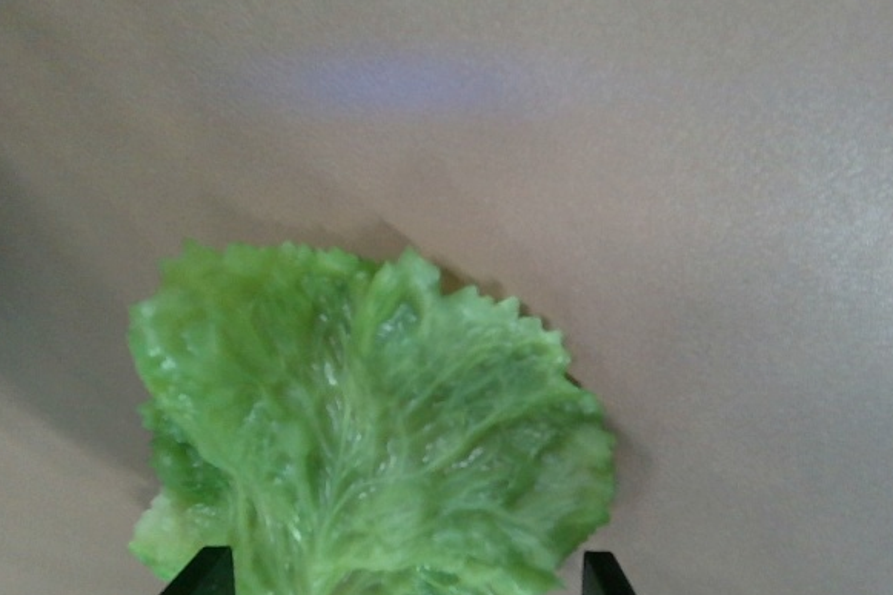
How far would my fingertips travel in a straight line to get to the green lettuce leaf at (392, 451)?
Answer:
0.048 m
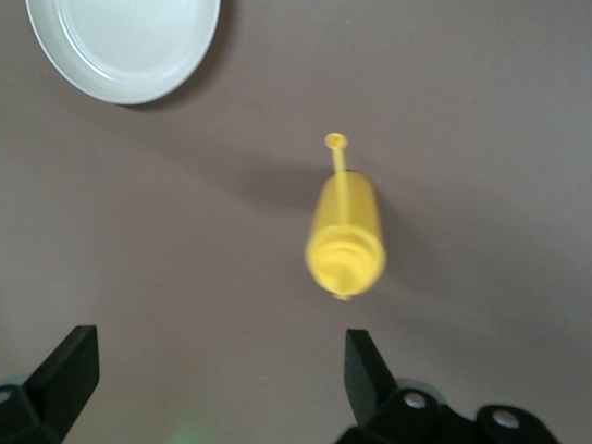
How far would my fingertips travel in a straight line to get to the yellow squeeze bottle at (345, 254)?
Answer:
0.118 m
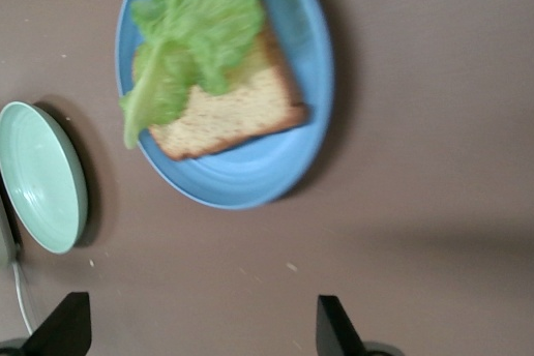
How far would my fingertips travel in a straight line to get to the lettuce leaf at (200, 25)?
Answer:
0.170 m
